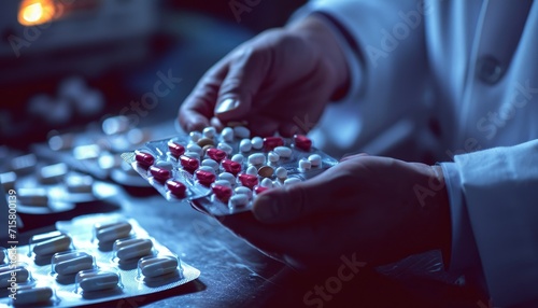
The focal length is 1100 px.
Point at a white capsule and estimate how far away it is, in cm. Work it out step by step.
Pixel: (97, 280)
Opposite edges: (76, 280), (118, 280)
Apparent size = 118 - 76 = 42 px
Real size ≈ 2.2 cm
Depth = focal length * real size / apparent size = 1100 * 2.2 / 42 = 57.6 cm
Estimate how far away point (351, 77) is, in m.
0.808
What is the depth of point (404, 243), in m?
0.594
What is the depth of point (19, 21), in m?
0.856
